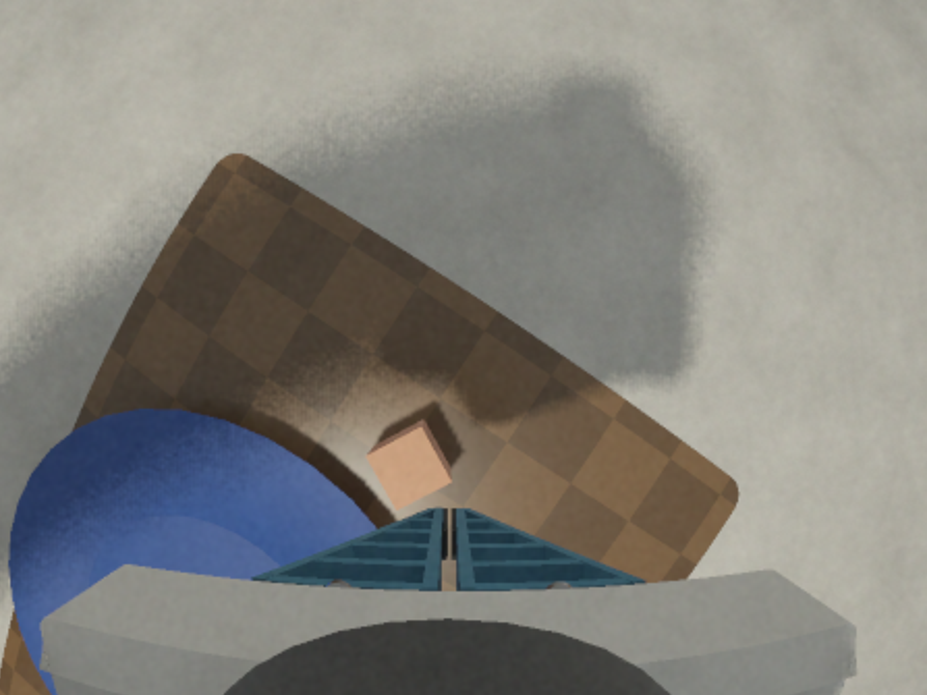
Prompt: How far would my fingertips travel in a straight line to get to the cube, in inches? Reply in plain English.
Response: The separation between the fingertips and the cube measures 2.0 inches.

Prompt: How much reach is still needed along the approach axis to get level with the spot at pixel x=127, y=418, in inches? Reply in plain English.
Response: For the fingertips to be even with the spot at pixel x=127, y=418, the arm must advance 2.2 inches.

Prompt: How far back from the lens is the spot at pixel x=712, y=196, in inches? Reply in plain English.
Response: The range from the camera to the spot at pixel x=712, y=196 is 8.8 inches.

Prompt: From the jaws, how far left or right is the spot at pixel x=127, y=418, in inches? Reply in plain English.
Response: Laterally, the spot at pixel x=127, y=418 lies away from the gripper tips by 5.7 inches left.

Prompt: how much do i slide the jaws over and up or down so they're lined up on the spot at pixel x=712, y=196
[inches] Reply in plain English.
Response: To face the spot at pixel x=712, y=196 head-on, the hand should translate 4.9 inches right and 5.0 inches up.

